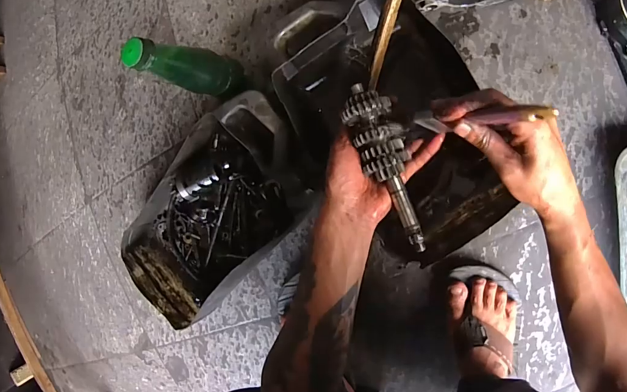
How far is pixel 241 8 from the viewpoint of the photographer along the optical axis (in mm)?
505

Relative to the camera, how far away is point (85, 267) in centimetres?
65.4

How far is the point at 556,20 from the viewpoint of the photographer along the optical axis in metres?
0.391

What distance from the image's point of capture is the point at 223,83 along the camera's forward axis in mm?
451

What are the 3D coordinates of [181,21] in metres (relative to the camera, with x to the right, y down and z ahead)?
(-0.223, -0.275, 0.533)

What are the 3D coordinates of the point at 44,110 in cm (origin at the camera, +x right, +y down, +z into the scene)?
(-59.2, -17.7, 64.1)

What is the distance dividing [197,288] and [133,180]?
0.693 feet

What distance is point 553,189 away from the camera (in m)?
0.254

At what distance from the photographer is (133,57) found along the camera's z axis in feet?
1.010

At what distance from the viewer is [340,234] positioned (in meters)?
0.348

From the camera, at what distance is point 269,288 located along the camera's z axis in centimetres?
55.0

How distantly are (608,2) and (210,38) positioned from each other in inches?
22.75

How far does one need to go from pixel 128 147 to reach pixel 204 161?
0.207 meters

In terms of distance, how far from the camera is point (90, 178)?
617mm

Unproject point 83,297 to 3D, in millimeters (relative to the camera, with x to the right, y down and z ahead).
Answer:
(-498, 206, 668)

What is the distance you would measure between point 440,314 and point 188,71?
0.459 metres

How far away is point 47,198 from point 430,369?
2.656 ft
